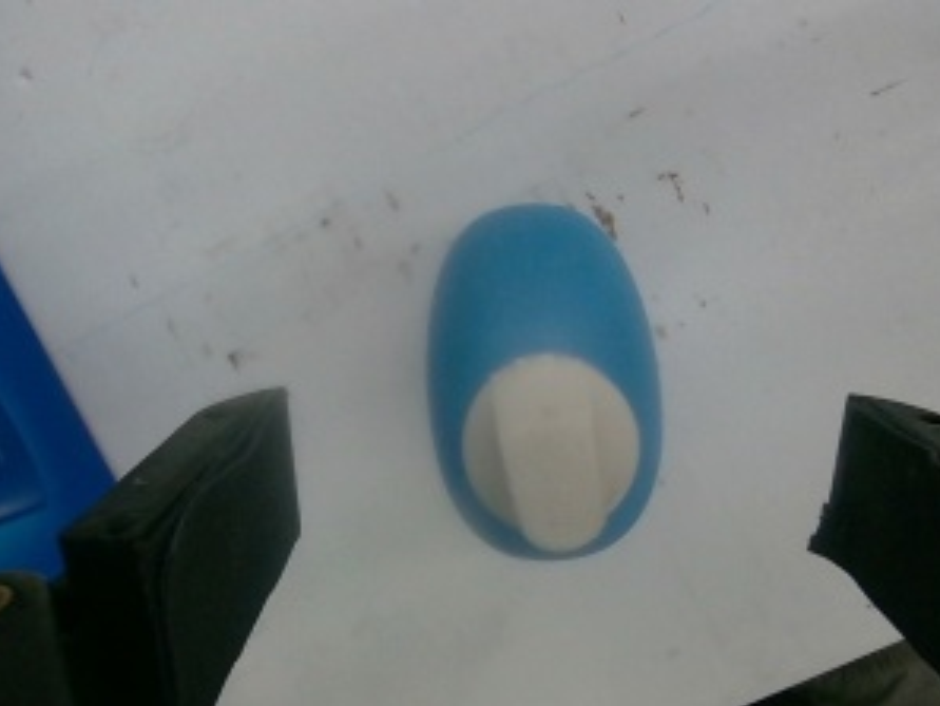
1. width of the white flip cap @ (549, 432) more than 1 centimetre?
Yes
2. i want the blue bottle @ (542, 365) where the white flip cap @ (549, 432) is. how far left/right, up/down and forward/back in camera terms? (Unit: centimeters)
Right 0.0 centimetres / down 1.2 centimetres / back 0.9 centimetres
